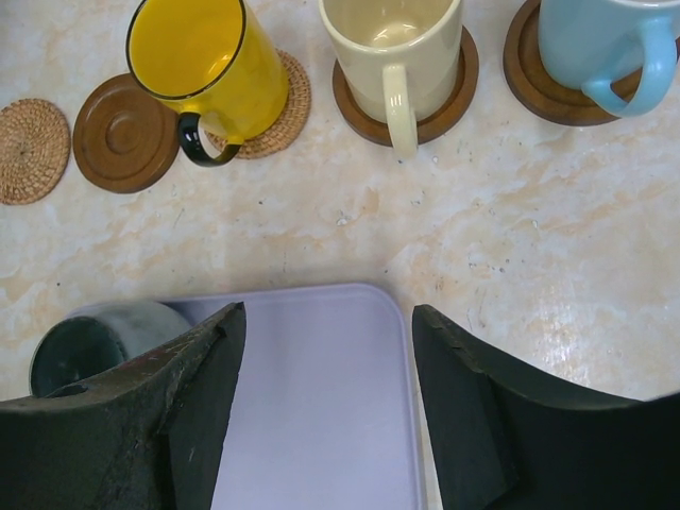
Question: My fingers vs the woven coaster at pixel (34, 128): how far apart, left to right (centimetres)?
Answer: 29.3 to the left

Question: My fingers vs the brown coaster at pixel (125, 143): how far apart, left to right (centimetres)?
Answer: 18.7 to the left

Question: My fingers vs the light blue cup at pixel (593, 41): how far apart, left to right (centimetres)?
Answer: 14.0 to the right

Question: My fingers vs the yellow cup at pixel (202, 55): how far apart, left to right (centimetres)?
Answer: 10.1 to the left

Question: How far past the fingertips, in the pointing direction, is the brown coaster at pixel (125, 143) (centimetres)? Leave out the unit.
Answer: 23.7

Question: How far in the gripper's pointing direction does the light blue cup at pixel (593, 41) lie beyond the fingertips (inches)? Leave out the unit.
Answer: 5.9

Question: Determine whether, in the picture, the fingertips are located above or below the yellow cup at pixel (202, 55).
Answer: below

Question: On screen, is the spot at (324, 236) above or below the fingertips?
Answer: above

